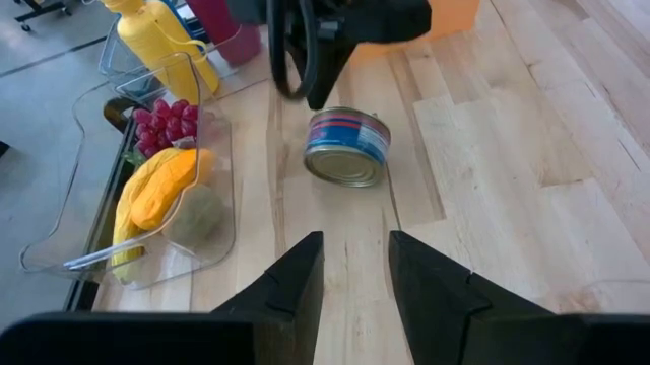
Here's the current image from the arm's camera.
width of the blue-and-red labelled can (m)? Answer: For the blue-and-red labelled can, the width is 0.076 meters.
